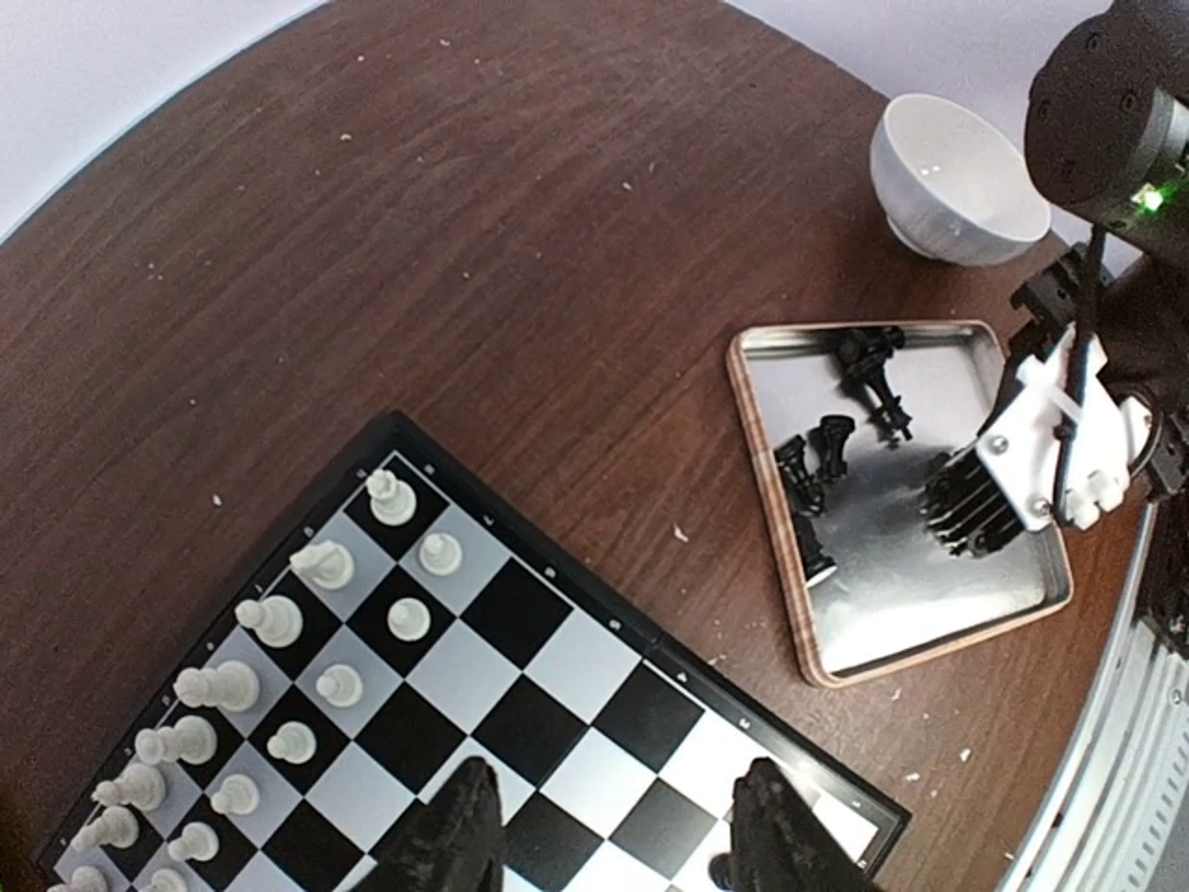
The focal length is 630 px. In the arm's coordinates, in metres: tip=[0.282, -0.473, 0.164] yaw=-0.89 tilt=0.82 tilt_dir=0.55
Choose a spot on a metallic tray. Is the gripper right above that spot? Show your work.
Metallic tray: at (901, 603)
Spot straight below the gripper: (568, 741)
Gap right in the image ≈ 0.154 m
Gap up in the image ≈ 0.055 m
Image right, in the arm's axes = (cos(yaw), sin(yaw)) = (cos(-0.89), sin(-0.89)) = (0.629, -0.777)
Image up, in the arm's axes = (-sin(yaw), cos(yaw)) = (0.777, 0.629)
Move = gap right × image right + gap up × image up = 0.154 × (0.629, -0.777) + 0.055 × (0.777, 0.629) = (0.140, -0.085) m
Goal = tip + move = (0.282, -0.473) + (0.140, -0.085) = (0.422, -0.558) m
Distance to move = √(0.140² + (-0.085)²) = 0.164 m
Lined up (within 0.02 m)? 0.164 ≥ 0.02, so no
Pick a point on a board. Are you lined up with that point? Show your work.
Board: at (614, 738)
Spot straight below the gripper: (568, 741)
Gap right in the image ≈ 0.017 m
Gap up in the image ≈ 0.002 m
Image right, in the arm's axes = (cos(yaw), sin(yaw)) = (cos(-0.89), sin(-0.89)) = (0.629, -0.777)
Image up, in the arm's axes = (-sin(yaw), cos(yaw)) = (0.777, 0.629)
Move = gap right × image right + gap up × image up = 0.017 × (0.629, -0.777) + 0.002 × (0.777, 0.629) = (0.012, -0.012) m
Goal = tip + move = (0.282, -0.473) + (0.012, -0.012) = (0.294, -0.485) m
Distance to move = √(0.012² + (-0.012)²) = 0.017 m
Lined up (within 0.02 m)? 0.017 < 0.02, so yes
